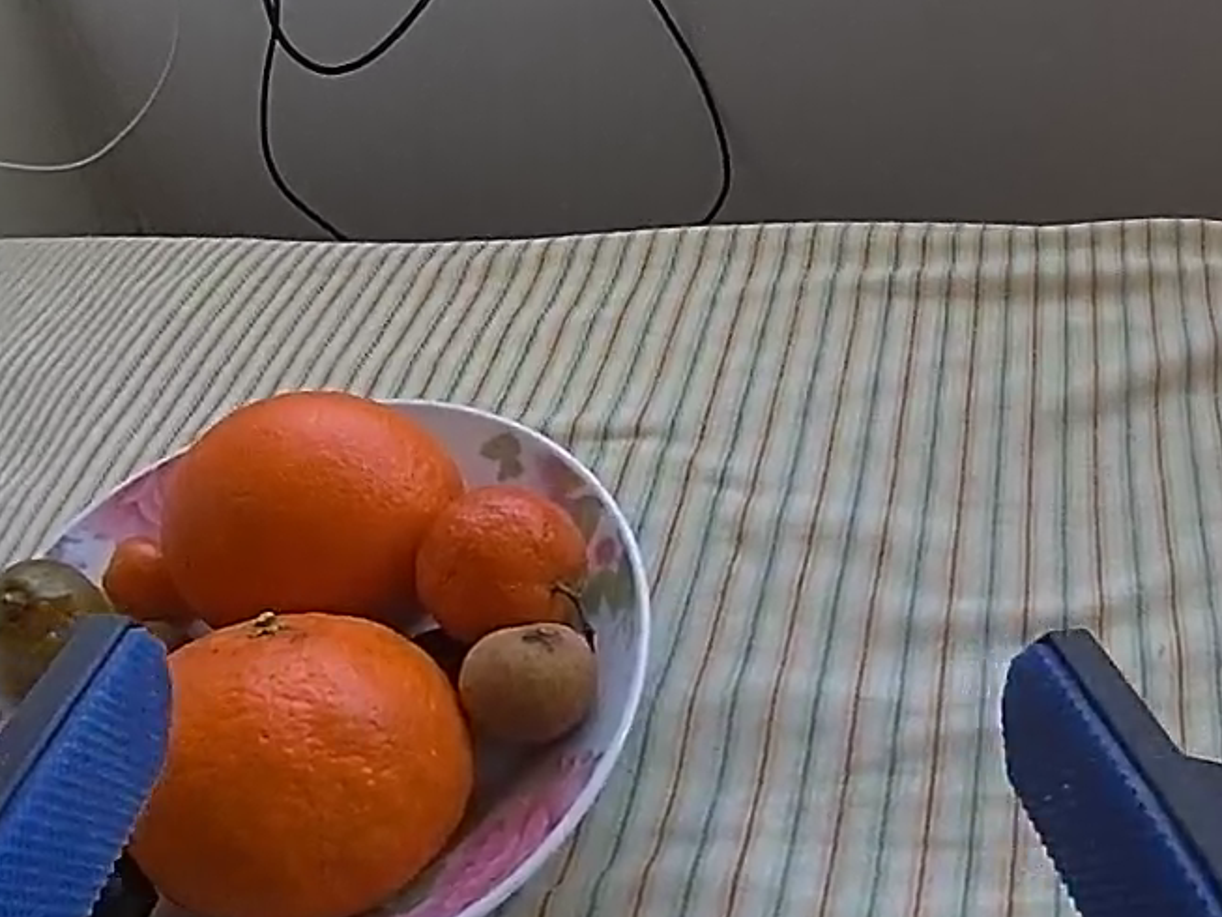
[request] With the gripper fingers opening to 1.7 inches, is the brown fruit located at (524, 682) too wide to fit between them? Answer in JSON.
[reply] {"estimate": false}
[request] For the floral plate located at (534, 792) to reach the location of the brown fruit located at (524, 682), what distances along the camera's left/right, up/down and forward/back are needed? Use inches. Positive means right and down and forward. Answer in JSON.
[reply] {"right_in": -0.1, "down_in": -0.9, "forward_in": 0.0}
